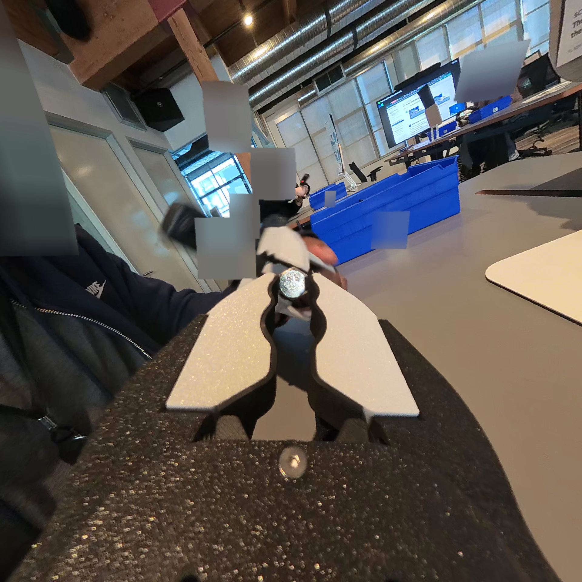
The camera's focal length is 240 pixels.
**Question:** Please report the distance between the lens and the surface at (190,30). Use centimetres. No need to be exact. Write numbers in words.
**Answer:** two hundred thirty-five centimetres

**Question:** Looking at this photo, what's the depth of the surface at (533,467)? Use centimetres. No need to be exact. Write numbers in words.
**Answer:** twelve centimetres

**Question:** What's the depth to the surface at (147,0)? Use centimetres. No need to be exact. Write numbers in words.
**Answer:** two hundred twenty-nine centimetres

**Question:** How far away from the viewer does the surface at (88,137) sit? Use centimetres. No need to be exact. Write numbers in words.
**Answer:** two hundred fifty-four centimetres

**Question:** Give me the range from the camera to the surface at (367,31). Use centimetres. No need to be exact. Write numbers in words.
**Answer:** four hundred five centimetres

